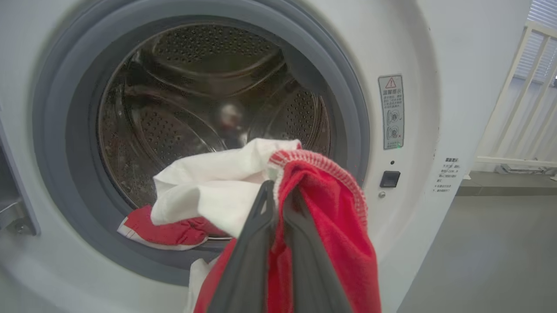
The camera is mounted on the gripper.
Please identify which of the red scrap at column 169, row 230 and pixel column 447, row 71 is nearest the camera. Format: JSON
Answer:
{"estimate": "pixel column 447, row 71"}
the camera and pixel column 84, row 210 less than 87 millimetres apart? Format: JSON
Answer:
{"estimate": false}
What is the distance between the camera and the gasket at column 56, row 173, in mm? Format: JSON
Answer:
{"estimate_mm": 183}
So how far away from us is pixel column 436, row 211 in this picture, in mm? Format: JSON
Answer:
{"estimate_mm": 264}
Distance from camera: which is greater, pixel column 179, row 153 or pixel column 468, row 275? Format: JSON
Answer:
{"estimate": "pixel column 468, row 275"}
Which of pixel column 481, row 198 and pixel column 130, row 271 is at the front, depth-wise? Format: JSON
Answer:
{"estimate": "pixel column 130, row 271"}
